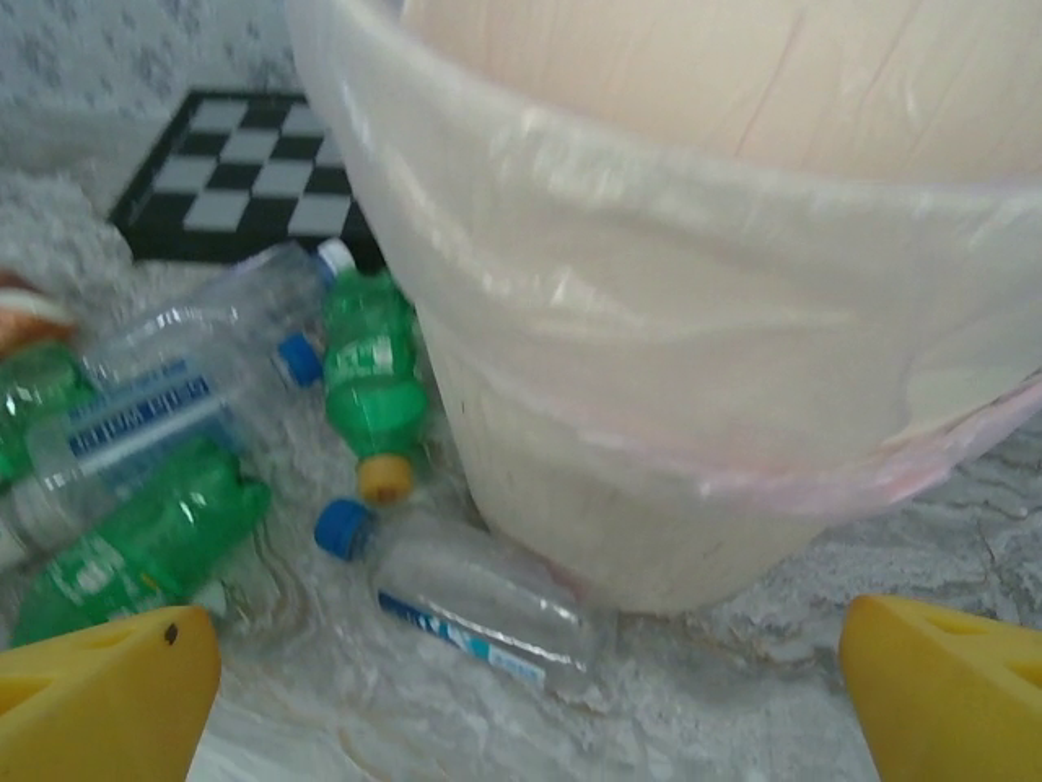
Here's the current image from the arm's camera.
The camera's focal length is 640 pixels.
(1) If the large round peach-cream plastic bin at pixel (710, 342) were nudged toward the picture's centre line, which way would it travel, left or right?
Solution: left
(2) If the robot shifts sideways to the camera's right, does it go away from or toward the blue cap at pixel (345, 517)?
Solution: away from
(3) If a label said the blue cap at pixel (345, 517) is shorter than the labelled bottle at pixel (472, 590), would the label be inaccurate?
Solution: no
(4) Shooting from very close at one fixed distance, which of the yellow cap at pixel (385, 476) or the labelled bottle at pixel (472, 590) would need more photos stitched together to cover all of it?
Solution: the labelled bottle
